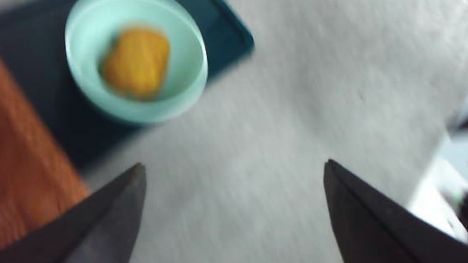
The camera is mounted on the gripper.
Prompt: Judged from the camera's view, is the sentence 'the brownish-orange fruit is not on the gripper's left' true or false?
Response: False.

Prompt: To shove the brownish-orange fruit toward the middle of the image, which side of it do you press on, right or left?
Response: Left.

